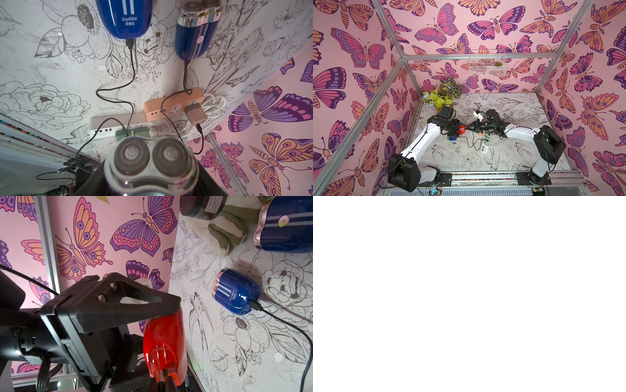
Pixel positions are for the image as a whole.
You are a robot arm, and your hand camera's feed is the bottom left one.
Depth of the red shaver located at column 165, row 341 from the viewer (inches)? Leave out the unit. 4.1
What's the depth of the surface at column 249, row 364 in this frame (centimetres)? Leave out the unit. 22.2
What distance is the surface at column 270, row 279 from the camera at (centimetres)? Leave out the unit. 19.5
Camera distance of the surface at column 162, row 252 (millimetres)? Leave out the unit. 593
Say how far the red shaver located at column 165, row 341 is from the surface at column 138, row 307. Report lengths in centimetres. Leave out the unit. 2.9
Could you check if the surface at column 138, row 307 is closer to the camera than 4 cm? no
